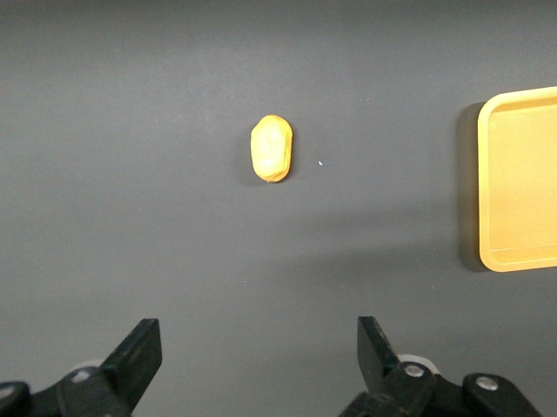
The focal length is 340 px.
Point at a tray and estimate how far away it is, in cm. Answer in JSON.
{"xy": [517, 122], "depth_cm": 49.2}
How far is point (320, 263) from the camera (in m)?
0.55
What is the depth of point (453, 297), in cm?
55.2
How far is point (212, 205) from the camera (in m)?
0.53
